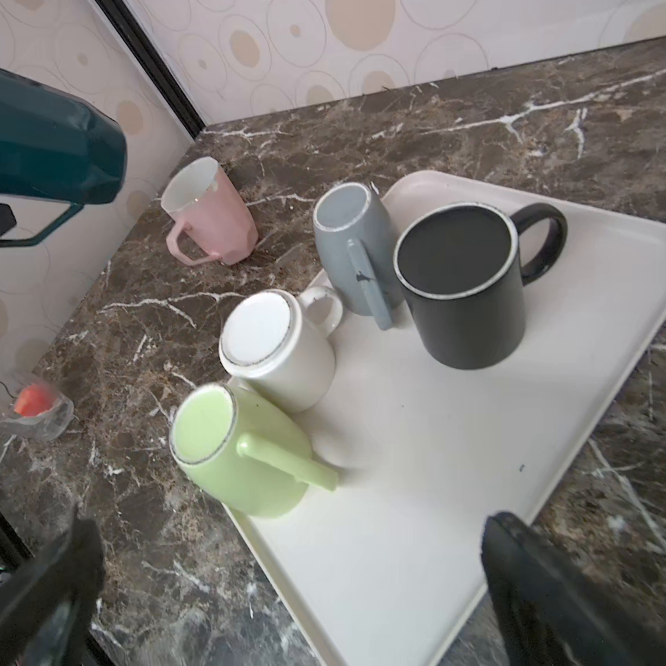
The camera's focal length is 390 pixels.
In the approach direction, what's the distance between the fingertips and the dark mug at x=457, y=259? I need it in centimeters.
18.5 centimetres.
As viewed from the wrist camera, by how much is the teal mug at x=30, y=142 above or below the gripper's line? I need it in centimeters.
Just 6.5 centimetres up.
What is the separation between the fingertips and the light green mug at x=239, y=445? I need it in centimeters.
I estimate 17.4 centimetres.
How far forward along the approach axis does the teal mug at x=30, y=142 sit relative to the gripper's fingertips? I need it in centimeters.
Close to 22.3 centimetres.
How big is the sideways gap from the hand to the teal mug at x=30, y=142, and which way? I need it in centimeters.
About 17.6 centimetres left.
